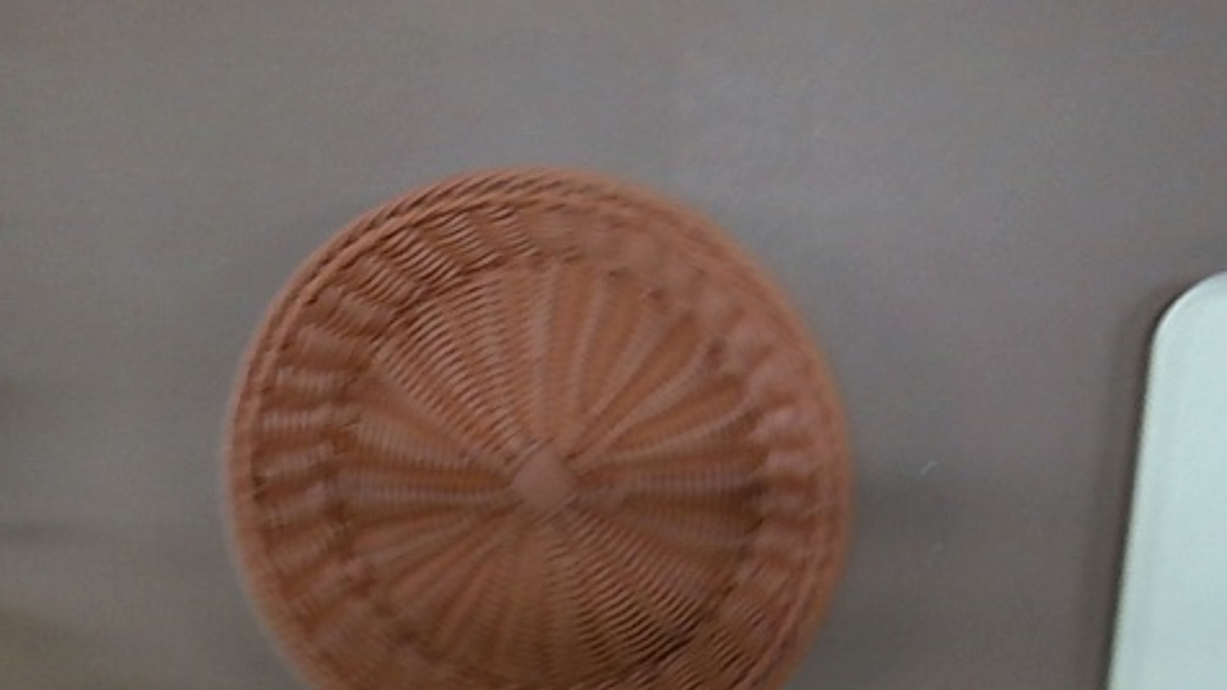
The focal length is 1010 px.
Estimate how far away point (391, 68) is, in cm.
48.9
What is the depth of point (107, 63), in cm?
50.1
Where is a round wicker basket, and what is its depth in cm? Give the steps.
Pixel: (541, 448)
Edge pixels: (228, 480), (848, 480)
Apparent size = 848 - 228 = 620 px
True size ≈ 29.0 cm
Distance from the camera = focal length · true size / apparent size = 1010 · 29.0 / 620 = 47.2 cm
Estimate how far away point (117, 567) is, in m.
0.552
